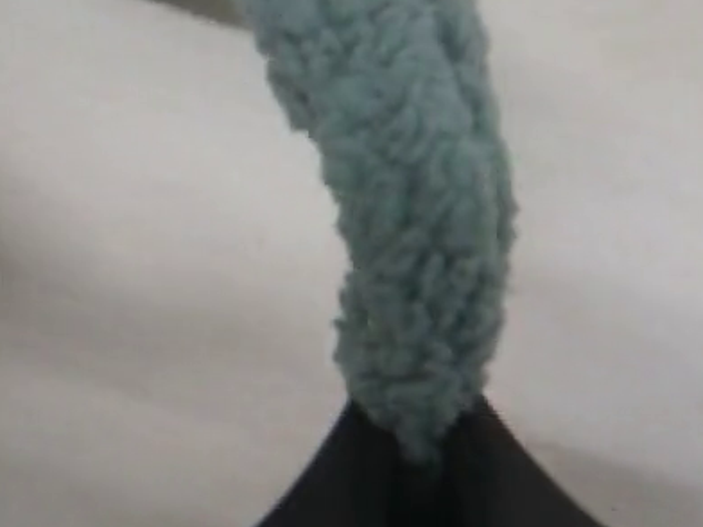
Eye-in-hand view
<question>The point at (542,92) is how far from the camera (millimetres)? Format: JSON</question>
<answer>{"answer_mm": 222}</answer>
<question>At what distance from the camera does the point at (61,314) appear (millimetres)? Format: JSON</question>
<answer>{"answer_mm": 245}</answer>
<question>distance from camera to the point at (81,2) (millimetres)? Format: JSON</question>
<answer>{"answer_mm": 245}</answer>
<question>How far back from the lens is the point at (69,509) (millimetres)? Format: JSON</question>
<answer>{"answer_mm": 243}</answer>
